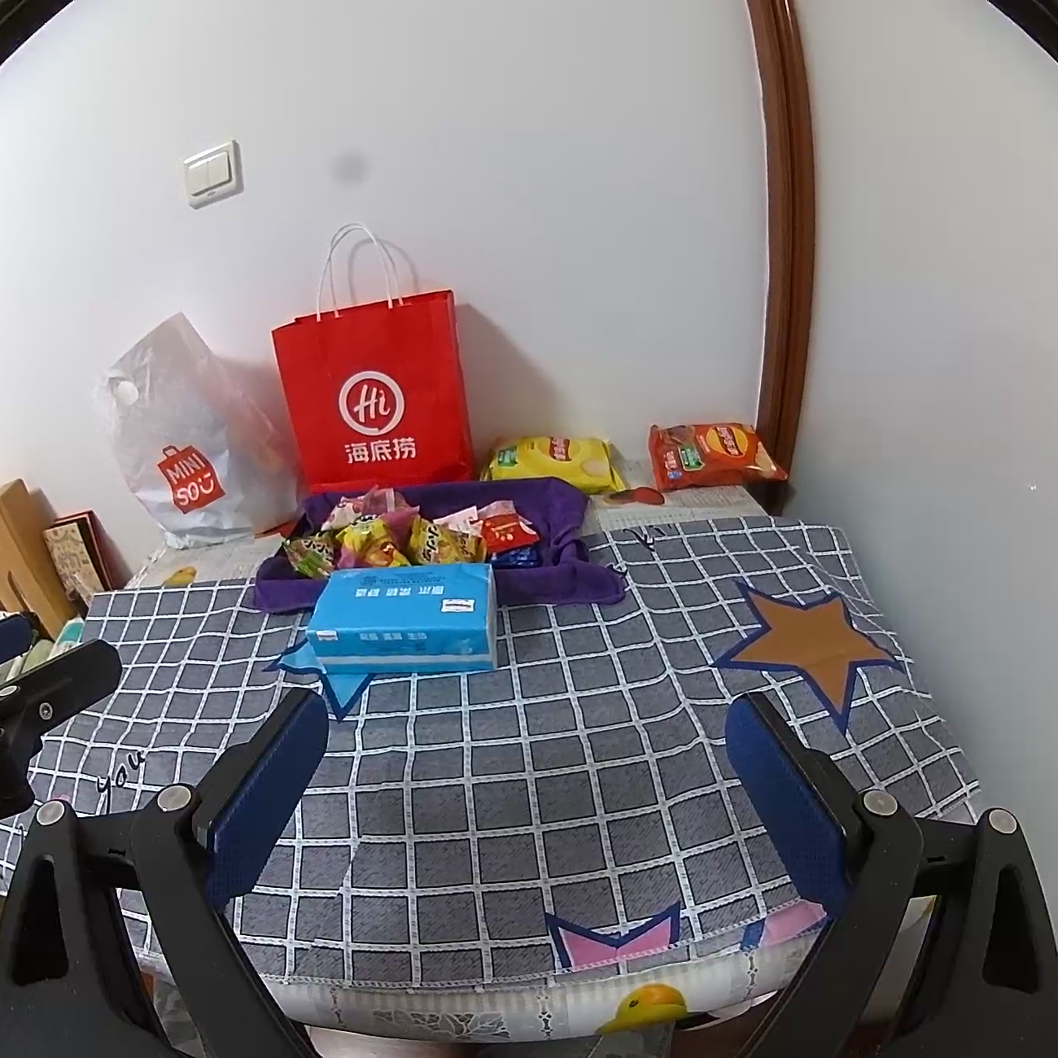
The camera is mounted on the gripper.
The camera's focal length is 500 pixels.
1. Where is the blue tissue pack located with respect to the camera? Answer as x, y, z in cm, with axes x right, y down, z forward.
(-9.7, 5.1, 39.0)
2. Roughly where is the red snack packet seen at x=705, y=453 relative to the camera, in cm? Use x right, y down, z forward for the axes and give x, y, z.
(25.2, -14.3, 67.3)
